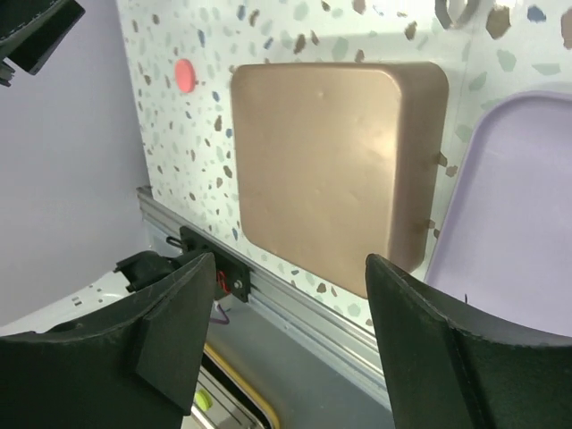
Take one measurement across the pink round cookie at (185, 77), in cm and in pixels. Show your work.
True span ≈ 4.4 cm
Edge pixels: (185, 59), (185, 92)
Span in pixels = 92 - 59 = 33 px
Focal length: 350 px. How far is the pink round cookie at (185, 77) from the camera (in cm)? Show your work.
Distance = focal length · true span / span in pixels = 350 · 4.4 / 33 = 46.7 cm
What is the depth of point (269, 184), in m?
0.335
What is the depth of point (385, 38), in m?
0.279
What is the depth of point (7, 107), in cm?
57.2
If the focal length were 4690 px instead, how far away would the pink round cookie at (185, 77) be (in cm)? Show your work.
Distance = focal length · true span / span in pixels = 4690 · 4.4 / 33 = 625.3 cm
